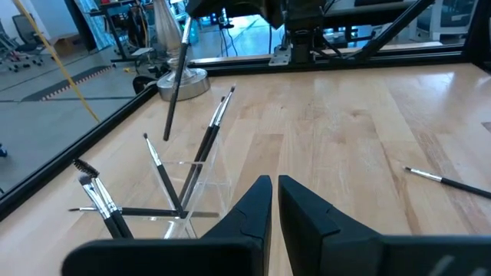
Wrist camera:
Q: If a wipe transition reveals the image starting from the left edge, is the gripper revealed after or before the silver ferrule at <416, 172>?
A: Before
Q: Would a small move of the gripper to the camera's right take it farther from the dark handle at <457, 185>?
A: No
